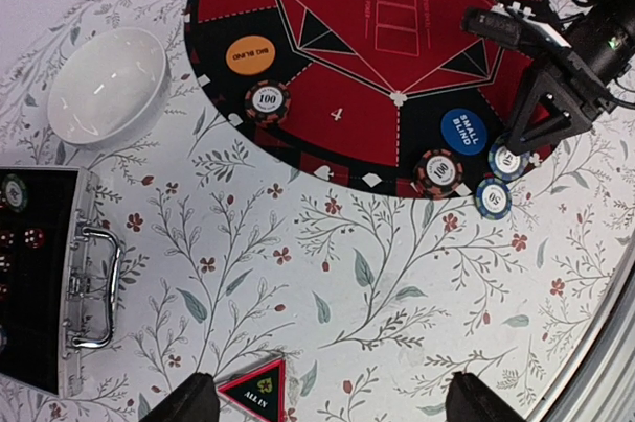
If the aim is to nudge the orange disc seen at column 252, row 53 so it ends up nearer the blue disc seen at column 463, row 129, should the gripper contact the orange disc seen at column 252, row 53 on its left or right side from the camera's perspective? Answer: Left
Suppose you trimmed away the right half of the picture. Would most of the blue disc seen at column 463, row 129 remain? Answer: No
